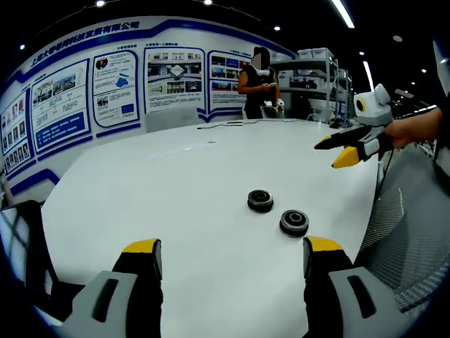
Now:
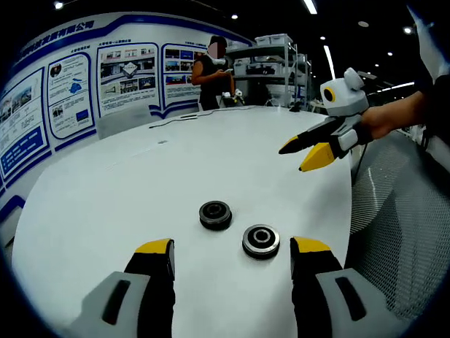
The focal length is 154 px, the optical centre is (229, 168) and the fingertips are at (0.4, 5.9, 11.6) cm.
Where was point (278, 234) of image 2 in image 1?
[307, 218]
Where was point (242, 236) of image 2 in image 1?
[280, 217]
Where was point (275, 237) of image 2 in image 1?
[305, 219]
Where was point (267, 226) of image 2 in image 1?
[299, 212]
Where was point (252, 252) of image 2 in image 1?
[288, 229]
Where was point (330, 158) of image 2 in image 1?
[355, 159]
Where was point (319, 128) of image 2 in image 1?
[349, 132]
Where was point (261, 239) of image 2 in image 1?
[295, 219]
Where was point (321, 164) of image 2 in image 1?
[349, 164]
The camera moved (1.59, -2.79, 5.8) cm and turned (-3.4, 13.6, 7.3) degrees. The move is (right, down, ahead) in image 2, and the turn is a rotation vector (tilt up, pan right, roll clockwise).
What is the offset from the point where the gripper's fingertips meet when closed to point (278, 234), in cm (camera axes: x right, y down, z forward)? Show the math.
Same point in image 1: (307, 218)
Lens distortion: noticeable, but triangulation still works here
Corrected for the turn = (307, 218) rotated by (3.4, -13.6, -7.3) degrees = (269, 197)
Parallax in y = 197 − 234 = -37 px
Pixels from centre = 197 − 168 = 29 px
Depth = (focal length × move down − pixels from centre × move ahead) ÷ parallax = (154 × (-2.79) − 29 × 5.8) ÷ (-37) = (-429.66 − 168.2) ÷ (-37) = -597.86 ÷ (-37) = 16.2 cm
Right of the camera ≈ 5.6 cm
Down from the camera ≈ 7.7 cm
Offset = (right, down, depth) − fingertips = (5.6, 7.7, 16.2) − (0.4, 5.9, 11.6) = (5.2, 1.8, 4.6) cm
If I closed now, would that point be between the fingertips? no
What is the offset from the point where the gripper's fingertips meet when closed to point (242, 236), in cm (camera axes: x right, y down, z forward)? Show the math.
Same point in image 1: (280, 217)
Lens distortion: small
Corrected for the turn = (280, 217) rotated by (3.4, -13.6, -7.3) degrees = (246, 201)
Parallax in y = 201 − 236 = -35 px
Pixels from centre = 201 − 168 = 33 px
Depth = (focal length × move down − pixels from centre × move ahead) ÷ parallax = (154 × (-2.79) − 33 × 5.8) ÷ (-35) = (-429.66 − 191.4) ÷ (-35) = -621.06 ÷ (-35) = 17.7 cm
Right of the camera ≈ 1.6 cm
Down from the camera ≈ 8.4 cm
Offset = (right, down, depth) − fingertips = (1.6, 8.4, 17.7) − (0.4, 5.9, 11.6) = (1.2, 2.5, 6.1) cm
If I closed now, would that point be between the fingertips? no
